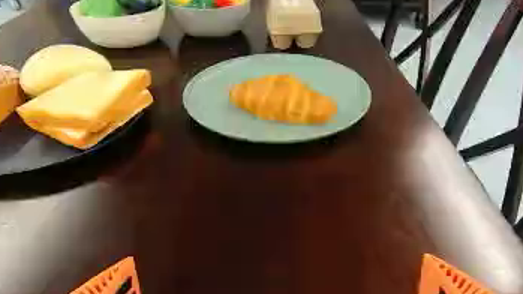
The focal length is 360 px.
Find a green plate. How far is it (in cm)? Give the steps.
Pixel: (221, 117)
Edge pixels: (183, 98), (370, 98)
Apparent span = 370 - 183 = 187 px
Actual span ≈ 24.8 cm
Distance from the camera = focal length × actual span / apparent span = 360 × 24.8 / 187 = 47.7 cm
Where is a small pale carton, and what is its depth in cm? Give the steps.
Pixel: (292, 15)
Edge pixels: (265, 21), (321, 21)
Apparent span = 321 - 265 = 56 px
Actual span ≈ 9.8 cm
Distance from the camera = focal length × actual span / apparent span = 360 × 9.8 / 56 = 63.0 cm
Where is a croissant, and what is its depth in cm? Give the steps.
Pixel: (283, 96)
Edge pixels: (230, 99), (333, 99)
Apparent span = 333 - 230 = 103 px
Actual span ≈ 13.3 cm
Distance from the camera = focal length × actual span / apparent span = 360 × 13.3 / 103 = 46.5 cm
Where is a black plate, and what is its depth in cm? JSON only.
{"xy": [12, 159], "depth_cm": 39.2}
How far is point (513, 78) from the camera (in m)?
2.262
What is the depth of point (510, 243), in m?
0.305
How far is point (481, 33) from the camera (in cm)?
281.1
